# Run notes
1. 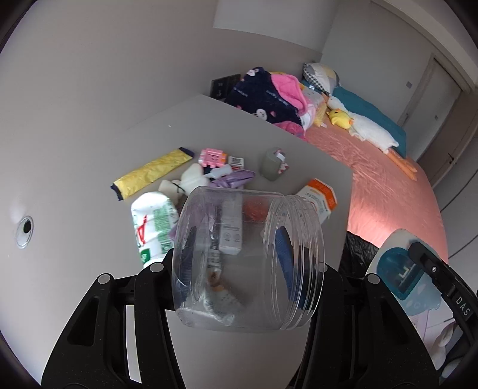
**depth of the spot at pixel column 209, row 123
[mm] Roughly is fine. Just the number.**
408

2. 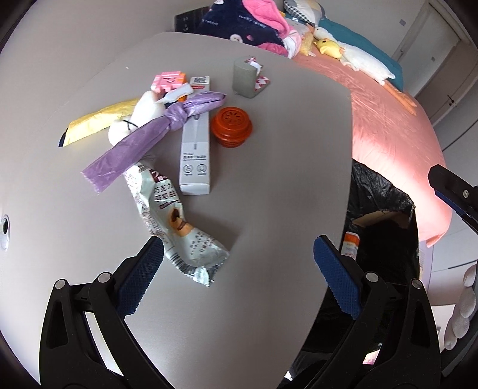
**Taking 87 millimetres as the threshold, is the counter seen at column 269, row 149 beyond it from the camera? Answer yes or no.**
yes

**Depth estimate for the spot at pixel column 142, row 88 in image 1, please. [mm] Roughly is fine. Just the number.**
318

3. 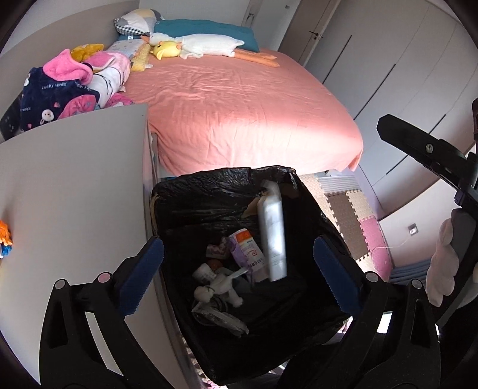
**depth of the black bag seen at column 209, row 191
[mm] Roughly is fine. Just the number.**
365

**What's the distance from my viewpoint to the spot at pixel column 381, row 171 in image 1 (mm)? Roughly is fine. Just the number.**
1031

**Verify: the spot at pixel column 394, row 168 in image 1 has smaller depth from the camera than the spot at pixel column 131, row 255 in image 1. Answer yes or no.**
no

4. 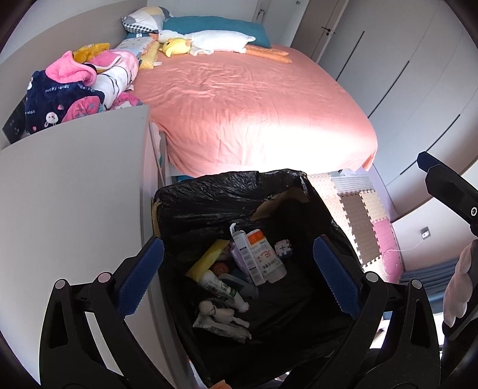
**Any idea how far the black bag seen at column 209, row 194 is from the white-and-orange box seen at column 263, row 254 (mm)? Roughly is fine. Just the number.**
226

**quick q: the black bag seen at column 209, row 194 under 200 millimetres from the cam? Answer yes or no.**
no

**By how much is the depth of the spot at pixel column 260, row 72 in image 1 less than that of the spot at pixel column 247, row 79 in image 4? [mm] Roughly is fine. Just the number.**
418

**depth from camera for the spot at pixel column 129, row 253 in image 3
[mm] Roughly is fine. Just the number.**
164

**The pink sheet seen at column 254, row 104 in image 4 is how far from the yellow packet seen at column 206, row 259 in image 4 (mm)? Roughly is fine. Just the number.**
725

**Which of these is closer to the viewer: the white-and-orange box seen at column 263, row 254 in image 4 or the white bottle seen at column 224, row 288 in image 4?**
white bottle

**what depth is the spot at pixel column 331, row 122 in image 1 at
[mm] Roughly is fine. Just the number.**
1275

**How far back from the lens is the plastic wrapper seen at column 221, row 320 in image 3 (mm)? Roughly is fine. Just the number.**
320

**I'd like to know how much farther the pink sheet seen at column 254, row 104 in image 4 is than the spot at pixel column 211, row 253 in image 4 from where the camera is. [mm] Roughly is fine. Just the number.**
408

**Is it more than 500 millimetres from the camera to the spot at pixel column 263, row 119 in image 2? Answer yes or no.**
no

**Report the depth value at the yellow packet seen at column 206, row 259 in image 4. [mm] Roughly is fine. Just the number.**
403

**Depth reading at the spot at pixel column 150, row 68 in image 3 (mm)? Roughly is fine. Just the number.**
868

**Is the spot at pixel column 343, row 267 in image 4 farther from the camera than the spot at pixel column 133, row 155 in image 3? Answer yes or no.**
no

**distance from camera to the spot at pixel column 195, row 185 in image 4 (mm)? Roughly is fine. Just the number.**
324

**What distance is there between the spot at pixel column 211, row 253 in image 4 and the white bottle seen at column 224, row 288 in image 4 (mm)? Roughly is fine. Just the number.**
91

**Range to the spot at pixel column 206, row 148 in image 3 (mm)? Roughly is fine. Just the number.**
820

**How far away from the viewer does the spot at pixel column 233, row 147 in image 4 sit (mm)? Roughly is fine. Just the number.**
837

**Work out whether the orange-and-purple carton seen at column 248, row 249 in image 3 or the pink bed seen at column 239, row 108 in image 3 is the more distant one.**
pink bed

